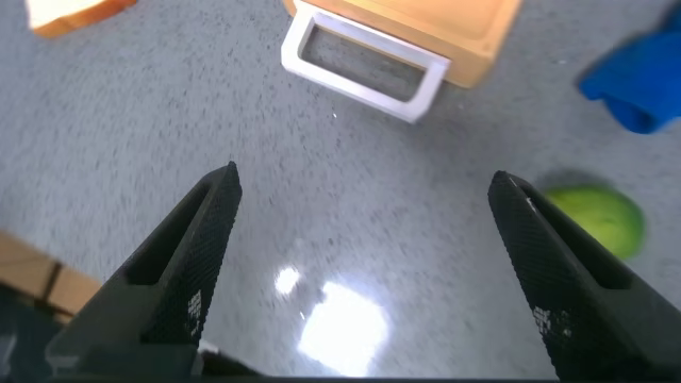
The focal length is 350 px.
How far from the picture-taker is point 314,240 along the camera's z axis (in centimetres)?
35.6

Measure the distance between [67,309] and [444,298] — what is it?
47.1 cm

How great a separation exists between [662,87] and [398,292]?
27.8cm

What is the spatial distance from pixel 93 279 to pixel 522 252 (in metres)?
0.445

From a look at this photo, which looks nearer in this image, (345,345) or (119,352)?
(119,352)

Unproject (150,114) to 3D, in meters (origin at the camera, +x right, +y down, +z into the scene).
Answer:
(-0.208, -0.090, 0.381)

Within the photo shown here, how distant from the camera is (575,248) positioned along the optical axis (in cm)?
8.8

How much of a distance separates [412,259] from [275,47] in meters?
0.261

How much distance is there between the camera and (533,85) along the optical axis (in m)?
0.331

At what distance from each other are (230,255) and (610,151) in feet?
1.274

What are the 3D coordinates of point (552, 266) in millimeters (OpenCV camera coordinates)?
(55, 18, 88)

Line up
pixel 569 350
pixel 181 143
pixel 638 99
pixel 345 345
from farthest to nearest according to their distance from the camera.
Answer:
pixel 181 143, pixel 345 345, pixel 638 99, pixel 569 350

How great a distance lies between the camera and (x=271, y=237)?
0.362 m

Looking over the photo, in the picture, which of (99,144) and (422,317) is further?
(99,144)

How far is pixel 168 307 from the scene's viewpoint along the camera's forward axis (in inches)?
2.85

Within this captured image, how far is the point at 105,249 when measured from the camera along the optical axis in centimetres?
38.5

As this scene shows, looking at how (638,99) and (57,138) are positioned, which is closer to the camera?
(638,99)

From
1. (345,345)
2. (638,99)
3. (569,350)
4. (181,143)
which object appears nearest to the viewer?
(569,350)

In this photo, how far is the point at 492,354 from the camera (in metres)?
0.332

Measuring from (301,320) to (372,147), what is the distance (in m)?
0.192

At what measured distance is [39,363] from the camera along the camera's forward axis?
0.416m

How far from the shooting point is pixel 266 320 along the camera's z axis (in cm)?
36.1

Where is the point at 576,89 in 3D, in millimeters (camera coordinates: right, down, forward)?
(227, -101, 326)
